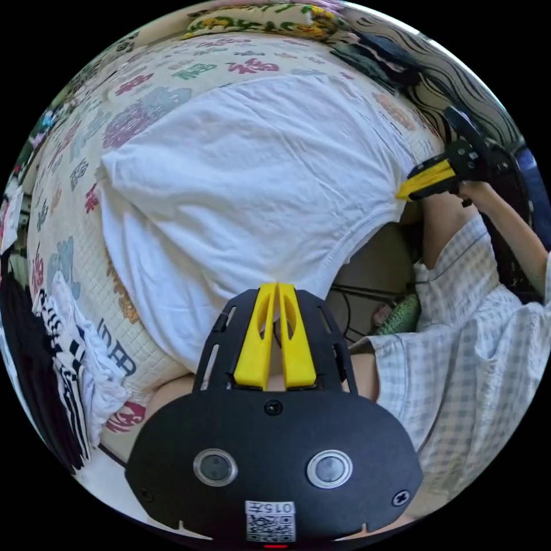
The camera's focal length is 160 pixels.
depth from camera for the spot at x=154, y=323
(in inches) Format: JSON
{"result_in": 7.6}
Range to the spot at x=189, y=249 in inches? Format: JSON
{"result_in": 7.7}
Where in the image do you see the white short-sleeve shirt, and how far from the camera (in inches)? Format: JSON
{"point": [247, 178], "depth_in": 8.5}
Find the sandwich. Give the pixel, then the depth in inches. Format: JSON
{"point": null, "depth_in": null}
